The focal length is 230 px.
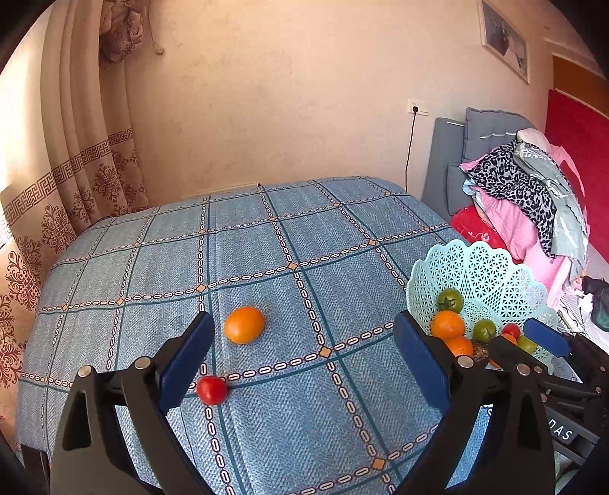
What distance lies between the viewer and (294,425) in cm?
16.1

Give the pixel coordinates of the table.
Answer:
[267,236]

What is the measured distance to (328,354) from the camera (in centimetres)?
21.7

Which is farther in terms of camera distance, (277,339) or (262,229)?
(262,229)

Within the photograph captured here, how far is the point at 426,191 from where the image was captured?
142.5 cm

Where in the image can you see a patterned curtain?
(69,183)

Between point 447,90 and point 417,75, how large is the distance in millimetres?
282

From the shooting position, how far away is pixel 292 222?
398 mm

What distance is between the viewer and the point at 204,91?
78.7 cm

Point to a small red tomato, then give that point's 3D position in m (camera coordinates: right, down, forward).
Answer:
[212,389], at (-0.077, 0.121, 0.166)

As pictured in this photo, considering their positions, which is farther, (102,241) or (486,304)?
(102,241)

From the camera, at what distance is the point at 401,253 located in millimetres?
328

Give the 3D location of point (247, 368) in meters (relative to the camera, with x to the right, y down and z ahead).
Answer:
(-0.053, 0.115, 0.203)

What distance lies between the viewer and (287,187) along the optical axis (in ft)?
1.692

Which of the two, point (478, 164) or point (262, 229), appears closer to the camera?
point (262, 229)

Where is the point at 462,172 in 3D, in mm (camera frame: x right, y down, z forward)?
(981, -473, 1128)

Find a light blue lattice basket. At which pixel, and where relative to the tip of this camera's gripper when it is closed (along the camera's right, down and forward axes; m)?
(491, 267), offset (0.258, -0.011, 0.111)

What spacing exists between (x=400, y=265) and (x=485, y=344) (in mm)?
164

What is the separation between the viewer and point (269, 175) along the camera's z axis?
1.128m

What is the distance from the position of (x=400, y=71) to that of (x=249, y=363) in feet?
4.746

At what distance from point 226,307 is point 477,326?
29.1 cm
